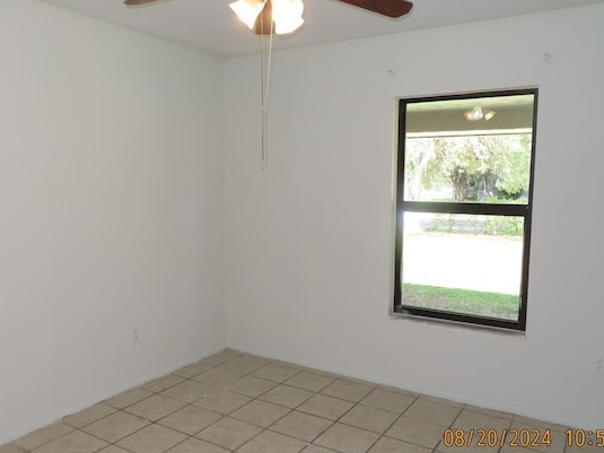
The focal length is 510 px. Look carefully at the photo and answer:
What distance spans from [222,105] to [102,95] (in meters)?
1.14

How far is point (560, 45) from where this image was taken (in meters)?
2.90

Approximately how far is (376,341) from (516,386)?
957 mm

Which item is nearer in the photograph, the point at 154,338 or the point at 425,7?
the point at 425,7

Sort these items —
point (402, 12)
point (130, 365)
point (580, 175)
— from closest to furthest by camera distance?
1. point (402, 12)
2. point (580, 175)
3. point (130, 365)

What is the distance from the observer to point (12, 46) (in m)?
2.74

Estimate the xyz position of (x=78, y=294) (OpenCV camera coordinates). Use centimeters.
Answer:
(-138, 42, 313)

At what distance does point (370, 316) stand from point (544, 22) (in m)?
2.14

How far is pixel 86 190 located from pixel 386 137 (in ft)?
6.50

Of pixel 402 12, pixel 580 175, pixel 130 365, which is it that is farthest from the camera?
pixel 130 365

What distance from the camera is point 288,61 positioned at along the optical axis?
385cm

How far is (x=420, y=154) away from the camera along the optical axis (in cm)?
351

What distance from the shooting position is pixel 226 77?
4152 millimetres

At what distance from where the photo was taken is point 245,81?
4.05 m

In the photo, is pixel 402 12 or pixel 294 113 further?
pixel 294 113

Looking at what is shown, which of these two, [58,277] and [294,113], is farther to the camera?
[294,113]

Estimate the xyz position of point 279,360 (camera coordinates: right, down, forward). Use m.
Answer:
(-0.18, 1.08, 4.06)

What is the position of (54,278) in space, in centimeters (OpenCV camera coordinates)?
(-146, 31, 299)

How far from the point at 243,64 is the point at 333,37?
863 mm

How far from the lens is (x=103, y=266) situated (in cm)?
328

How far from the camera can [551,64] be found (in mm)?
2934

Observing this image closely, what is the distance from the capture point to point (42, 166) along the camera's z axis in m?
2.91

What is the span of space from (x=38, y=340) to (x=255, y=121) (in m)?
2.19
